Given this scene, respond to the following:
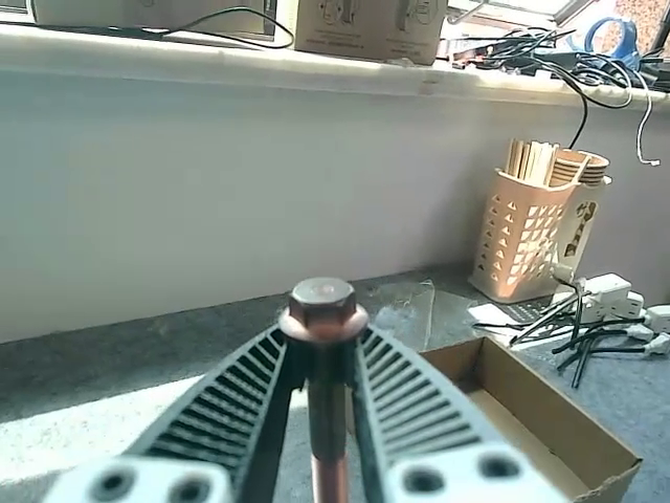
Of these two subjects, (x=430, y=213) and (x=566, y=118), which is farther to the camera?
(x=566, y=118)

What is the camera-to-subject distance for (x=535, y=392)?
393mm

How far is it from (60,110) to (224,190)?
0.155 m

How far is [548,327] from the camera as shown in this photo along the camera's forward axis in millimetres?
559

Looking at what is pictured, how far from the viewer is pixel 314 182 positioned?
1.729ft

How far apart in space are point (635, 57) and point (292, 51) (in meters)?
0.625

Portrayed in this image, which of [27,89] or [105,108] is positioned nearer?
[27,89]

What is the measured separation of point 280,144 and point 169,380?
0.252 metres

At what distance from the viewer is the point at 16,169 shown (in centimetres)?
38.7

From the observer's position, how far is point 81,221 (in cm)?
42.7

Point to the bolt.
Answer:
[322, 306]

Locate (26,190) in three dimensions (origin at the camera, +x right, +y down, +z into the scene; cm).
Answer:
(-26.0, -5.1, 39.7)

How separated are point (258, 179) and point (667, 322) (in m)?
0.503

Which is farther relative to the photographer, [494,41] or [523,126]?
[494,41]

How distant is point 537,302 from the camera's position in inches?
24.14

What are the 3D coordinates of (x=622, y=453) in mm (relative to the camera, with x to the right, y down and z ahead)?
(201, 142, 330)

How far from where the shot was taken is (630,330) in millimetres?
550

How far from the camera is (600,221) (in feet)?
2.619
